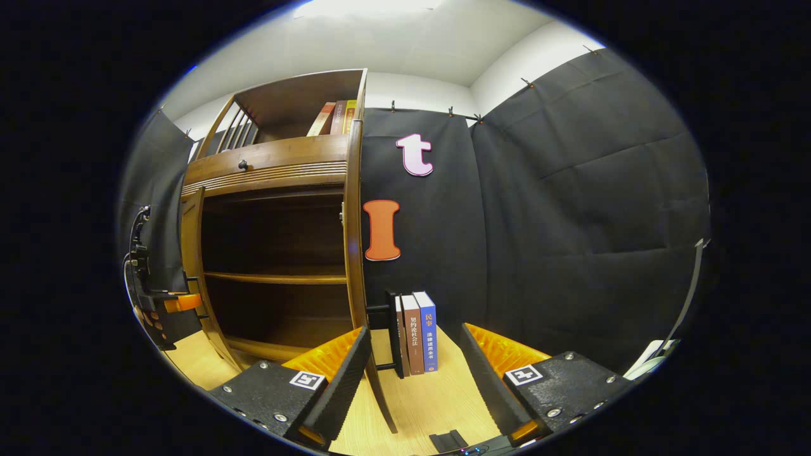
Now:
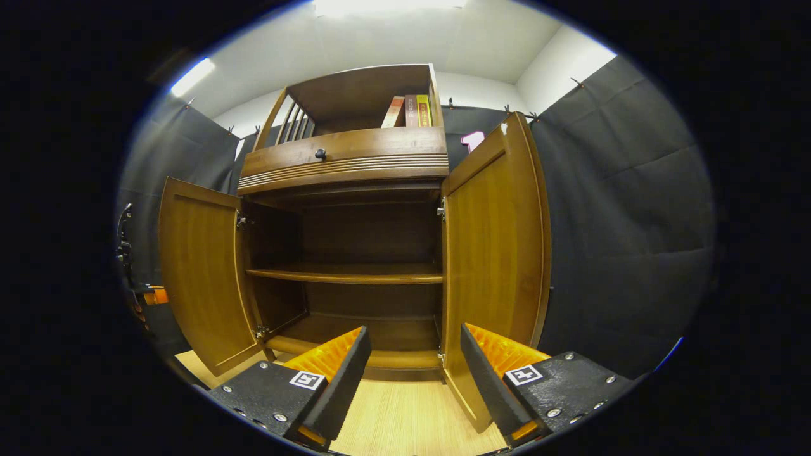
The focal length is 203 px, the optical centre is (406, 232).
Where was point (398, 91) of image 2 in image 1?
[332, 97]
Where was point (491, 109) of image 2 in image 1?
[434, 111]
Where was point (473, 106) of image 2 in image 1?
[416, 109]
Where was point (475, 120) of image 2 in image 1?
[414, 122]
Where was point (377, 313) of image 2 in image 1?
[316, 313]
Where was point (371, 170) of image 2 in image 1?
[281, 179]
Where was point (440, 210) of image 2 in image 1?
[339, 215]
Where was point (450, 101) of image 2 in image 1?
[392, 104]
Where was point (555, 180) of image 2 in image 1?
[492, 181]
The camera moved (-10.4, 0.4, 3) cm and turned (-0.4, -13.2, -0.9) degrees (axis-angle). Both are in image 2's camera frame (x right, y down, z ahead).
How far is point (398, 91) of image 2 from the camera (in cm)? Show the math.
Same point in image 1: (332, 97)
Lens distortion: too large to triangulate
Depth by eye: about 62.3 cm
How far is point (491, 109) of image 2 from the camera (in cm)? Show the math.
Same point in image 1: (434, 111)
Lens distortion: too large to triangulate
Depth by eye: about 97.0 cm
